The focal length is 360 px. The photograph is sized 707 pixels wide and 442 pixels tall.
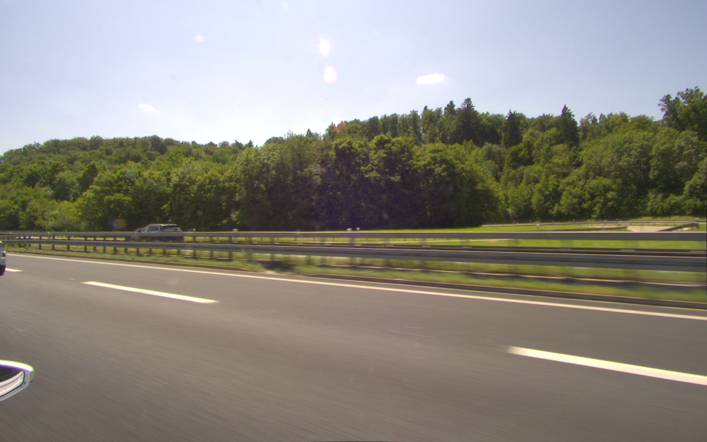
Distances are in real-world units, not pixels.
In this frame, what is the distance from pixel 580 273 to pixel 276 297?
7.97m

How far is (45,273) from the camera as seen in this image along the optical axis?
12914 millimetres

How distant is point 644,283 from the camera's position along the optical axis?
317 inches

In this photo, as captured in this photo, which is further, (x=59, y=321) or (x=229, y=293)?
(x=229, y=293)

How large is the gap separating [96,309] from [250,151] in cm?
5478

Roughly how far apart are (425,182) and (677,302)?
4944 cm

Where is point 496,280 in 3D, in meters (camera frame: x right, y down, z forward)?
(3.83, 1.35, 9.69)

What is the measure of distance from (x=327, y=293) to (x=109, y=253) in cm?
1820

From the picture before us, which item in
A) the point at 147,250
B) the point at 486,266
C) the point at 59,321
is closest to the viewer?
the point at 59,321

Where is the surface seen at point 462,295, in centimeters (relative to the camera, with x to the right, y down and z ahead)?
(260, 155, 864)

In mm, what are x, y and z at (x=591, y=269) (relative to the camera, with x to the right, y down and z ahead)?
(6389, 1089, 9703)

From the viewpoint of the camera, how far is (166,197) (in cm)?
7710

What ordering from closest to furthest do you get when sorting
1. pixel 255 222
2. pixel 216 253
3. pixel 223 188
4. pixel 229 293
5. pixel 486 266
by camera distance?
pixel 229 293, pixel 486 266, pixel 216 253, pixel 255 222, pixel 223 188

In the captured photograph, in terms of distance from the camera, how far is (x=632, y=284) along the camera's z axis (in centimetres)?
867

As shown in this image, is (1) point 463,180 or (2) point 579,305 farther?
(1) point 463,180

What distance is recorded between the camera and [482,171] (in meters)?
71.3

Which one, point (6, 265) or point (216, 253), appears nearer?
point (6, 265)

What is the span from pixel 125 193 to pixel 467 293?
77373mm

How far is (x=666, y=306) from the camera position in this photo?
7.54 meters

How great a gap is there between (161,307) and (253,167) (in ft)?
168

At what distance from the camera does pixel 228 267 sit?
14947mm

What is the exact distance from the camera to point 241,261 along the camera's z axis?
14944 mm

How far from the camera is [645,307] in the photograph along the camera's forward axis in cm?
765
